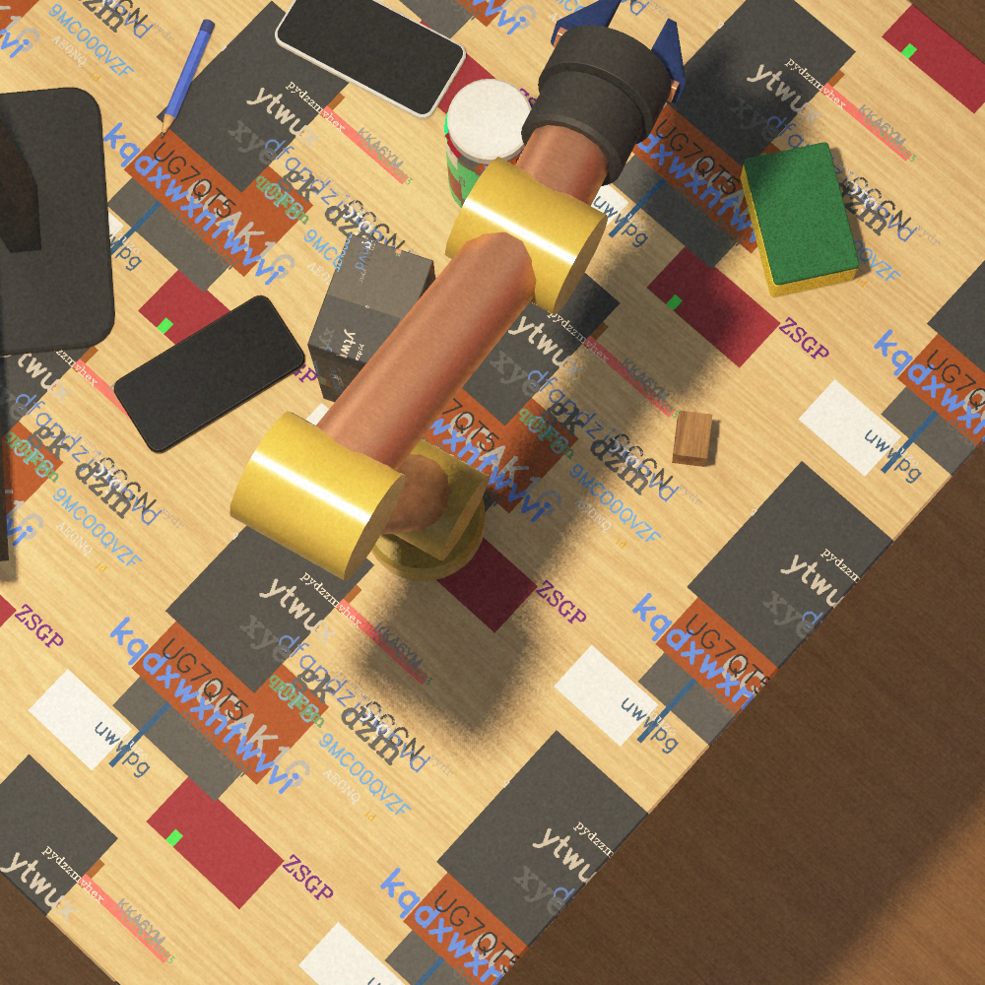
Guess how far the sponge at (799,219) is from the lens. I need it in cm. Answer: 206 cm, roughly.
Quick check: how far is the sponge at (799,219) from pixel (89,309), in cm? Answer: They're about 57 cm apart.
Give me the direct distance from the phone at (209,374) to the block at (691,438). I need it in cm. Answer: My estimate is 39 cm.
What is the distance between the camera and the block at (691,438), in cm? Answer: Its depth is about 203 cm.
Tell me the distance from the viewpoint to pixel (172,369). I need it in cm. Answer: It's roughly 207 cm from the lens.
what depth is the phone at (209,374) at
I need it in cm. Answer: 207 cm or so.
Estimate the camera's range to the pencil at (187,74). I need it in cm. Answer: I'd estimate 212 cm.
